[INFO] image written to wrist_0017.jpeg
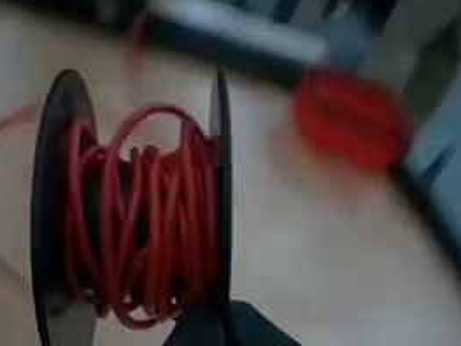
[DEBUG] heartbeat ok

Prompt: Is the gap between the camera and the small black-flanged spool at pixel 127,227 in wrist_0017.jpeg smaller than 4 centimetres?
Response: no

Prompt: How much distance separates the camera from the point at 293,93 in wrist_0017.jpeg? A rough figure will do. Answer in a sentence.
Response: The estimated depth of the point at 293,93 in wrist_0017.jpeg from the camera is 68 centimetres.

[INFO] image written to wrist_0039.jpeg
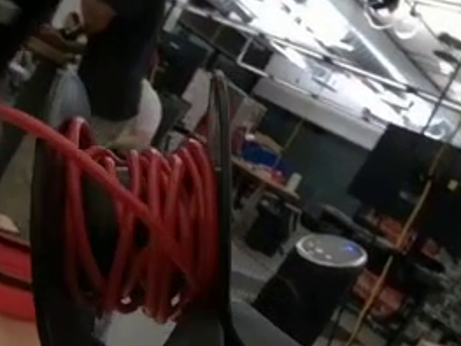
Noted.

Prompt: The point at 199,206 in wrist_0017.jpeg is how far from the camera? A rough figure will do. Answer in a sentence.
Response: In camera coordinates, the point at 199,206 in wrist_0017.jpeg has a depth of 11 centimetres.

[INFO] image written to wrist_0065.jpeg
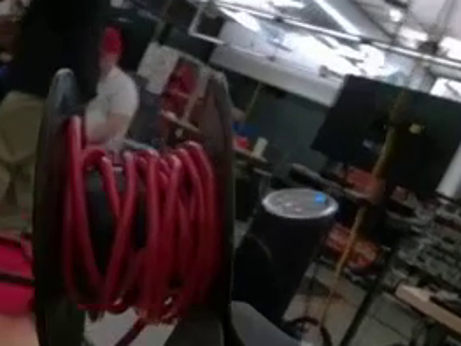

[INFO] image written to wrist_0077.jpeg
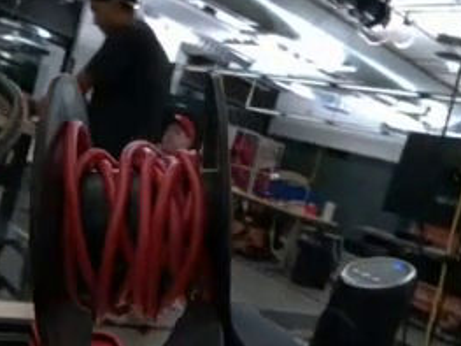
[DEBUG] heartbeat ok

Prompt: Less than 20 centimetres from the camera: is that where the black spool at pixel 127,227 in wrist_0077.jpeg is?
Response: yes

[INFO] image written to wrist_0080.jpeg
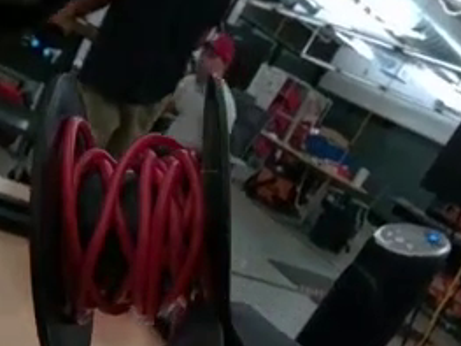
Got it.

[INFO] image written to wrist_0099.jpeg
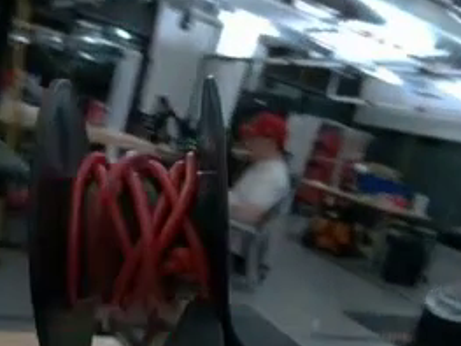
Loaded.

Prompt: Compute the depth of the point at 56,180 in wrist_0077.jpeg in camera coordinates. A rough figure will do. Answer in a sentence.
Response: The point at 56,180 in wrist_0077.jpeg is at a depth of 11 centimetres.

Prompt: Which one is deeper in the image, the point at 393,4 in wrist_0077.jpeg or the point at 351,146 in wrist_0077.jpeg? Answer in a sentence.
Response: Between the point at 351,146 in wrist_0077.jpeg and the point at 393,4 in wrist_0077.jpeg, the greater distance from the camera belongs to the point at 351,146 in wrist_0077.jpeg.

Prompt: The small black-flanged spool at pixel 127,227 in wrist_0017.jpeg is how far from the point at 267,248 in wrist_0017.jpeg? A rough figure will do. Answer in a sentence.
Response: The direct distance between the point at 267,248 in wrist_0017.jpeg and the small black-flanged spool at pixel 127,227 in wrist_0017.jpeg works out to 33 centimetres.

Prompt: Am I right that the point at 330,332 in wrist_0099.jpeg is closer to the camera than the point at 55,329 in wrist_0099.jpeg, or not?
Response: no

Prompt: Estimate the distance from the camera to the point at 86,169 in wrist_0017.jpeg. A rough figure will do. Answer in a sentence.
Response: Seen from the camera, the point at 86,169 in wrist_0017.jpeg lies at a depth of 11 centimetres.

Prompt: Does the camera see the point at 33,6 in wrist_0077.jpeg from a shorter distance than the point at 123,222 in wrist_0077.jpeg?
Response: no

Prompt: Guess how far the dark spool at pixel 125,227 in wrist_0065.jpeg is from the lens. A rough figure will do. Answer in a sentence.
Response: The dark spool at pixel 125,227 in wrist_0065.jpeg lies at roughly 11 centimetres from the camera.

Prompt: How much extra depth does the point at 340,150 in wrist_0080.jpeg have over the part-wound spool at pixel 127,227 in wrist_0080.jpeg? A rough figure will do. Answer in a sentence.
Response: The front-to-back separation from the part-wound spool at pixel 127,227 in wrist_0080.jpeg back to the point at 340,150 in wrist_0080.jpeg is 533 centimetres.

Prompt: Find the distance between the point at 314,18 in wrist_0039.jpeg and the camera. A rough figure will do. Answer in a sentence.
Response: The depth at the point at 314,18 in wrist_0039.jpeg is 543 centimetres.

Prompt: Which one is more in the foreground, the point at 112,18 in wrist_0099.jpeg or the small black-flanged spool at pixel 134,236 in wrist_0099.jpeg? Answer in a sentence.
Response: Checking the point at 112,18 in wrist_0099.jpeg against the small black-flanged spool at pixel 134,236 in wrist_0099.jpeg, the one with less depth is the small black-flanged spool at pixel 134,236 in wrist_0099.jpeg.

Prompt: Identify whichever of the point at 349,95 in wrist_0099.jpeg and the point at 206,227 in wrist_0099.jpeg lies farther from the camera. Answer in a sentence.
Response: For the point at 349,95 in wrist_0099.jpeg versus the point at 206,227 in wrist_0099.jpeg, the deeper object is the point at 349,95 in wrist_0099.jpeg.

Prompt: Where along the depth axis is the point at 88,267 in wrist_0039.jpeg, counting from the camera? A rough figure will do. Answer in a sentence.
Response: The point at 88,267 in wrist_0039.jpeg has a depth from the camera of 11 centimetres.

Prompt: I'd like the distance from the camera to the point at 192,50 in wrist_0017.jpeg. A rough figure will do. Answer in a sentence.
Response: The point at 192,50 in wrist_0017.jpeg is at a depth of 64 centimetres.

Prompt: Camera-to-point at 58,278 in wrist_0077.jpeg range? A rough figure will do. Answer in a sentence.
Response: The z-distance from the camera to the point at 58,278 in wrist_0077.jpeg is 11 centimetres.

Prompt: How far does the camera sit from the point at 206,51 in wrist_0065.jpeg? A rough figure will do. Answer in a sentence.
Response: Looking through the camera, the point at 206,51 in wrist_0065.jpeg is about 560 centimetres away.

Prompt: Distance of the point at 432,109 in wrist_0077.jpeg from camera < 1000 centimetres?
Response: yes

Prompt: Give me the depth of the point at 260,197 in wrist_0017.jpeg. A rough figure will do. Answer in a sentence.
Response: The depth at the point at 260,197 in wrist_0017.jpeg is 48 centimetres.

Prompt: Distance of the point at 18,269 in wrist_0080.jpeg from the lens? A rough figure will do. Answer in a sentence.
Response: The point at 18,269 in wrist_0080.jpeg has a depth from the camera of 59 centimetres.

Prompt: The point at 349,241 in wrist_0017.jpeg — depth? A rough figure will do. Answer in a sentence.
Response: The camera sees the point at 349,241 in wrist_0017.jpeg at a depth of 49 centimetres.

